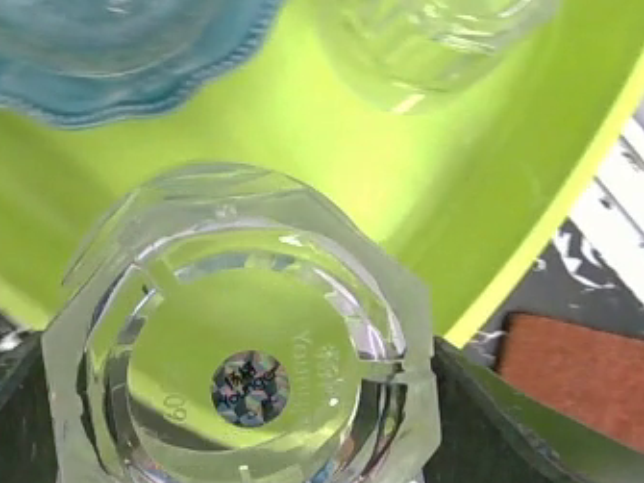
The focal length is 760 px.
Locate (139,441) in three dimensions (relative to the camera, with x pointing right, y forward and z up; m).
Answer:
(-0.031, 0.126, -0.034)

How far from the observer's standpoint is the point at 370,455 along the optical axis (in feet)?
0.430

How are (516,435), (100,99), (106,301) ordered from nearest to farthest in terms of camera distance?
(516,435), (106,301), (100,99)

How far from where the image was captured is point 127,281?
12.0 centimetres

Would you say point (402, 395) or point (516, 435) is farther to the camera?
point (402, 395)

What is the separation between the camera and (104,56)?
0.310m

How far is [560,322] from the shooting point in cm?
36.4

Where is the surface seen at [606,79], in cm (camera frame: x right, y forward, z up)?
(11.0, 30.3, 6.2)

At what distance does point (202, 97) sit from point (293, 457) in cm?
23.9

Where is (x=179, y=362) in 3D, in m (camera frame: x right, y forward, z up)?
(-0.024, 0.127, -0.021)

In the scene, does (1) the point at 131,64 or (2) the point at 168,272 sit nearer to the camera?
(2) the point at 168,272

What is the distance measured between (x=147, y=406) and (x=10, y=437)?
2.5 centimetres

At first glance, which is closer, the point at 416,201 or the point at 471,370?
the point at 471,370

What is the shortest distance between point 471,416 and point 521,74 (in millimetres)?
274

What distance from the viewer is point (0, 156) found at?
0.323 meters

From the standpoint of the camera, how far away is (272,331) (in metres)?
0.130

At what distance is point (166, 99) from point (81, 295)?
207 mm

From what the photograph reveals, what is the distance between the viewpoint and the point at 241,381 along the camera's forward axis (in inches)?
5.11

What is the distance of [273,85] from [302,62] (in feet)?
0.056

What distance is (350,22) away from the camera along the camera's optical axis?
31.6 centimetres

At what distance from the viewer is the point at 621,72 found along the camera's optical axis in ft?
0.972

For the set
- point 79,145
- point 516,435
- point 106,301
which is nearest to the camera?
point 516,435

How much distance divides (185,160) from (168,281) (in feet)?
0.733
